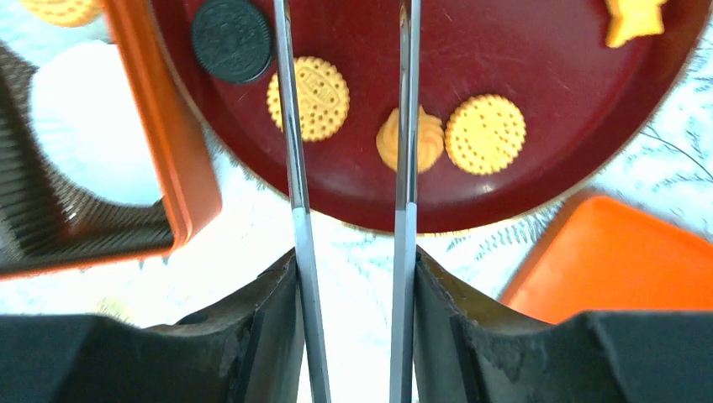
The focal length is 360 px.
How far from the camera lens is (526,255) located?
26.1 centimetres

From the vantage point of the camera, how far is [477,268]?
26.4 centimetres

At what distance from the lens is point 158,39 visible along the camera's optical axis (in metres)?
0.190

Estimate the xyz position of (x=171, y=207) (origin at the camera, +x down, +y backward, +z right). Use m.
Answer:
(0.001, -0.188, -0.098)

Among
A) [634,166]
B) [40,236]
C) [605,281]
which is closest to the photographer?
[40,236]

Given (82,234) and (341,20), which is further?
(82,234)

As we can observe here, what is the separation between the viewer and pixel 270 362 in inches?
3.04

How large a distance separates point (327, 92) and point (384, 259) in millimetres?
121

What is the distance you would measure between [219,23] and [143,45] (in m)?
0.043

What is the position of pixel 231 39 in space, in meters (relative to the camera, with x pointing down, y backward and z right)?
(-0.093, -0.203, -0.072)

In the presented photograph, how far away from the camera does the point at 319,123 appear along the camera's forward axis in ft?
0.713

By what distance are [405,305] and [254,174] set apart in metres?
0.135

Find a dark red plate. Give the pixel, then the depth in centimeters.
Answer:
(538, 50), 21.7 centimeters

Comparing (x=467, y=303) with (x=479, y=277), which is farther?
(x=479, y=277)

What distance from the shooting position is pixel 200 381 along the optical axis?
0.052m

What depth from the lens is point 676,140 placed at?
9.36 inches

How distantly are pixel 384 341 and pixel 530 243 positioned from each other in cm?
13.1

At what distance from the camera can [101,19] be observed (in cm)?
20.2
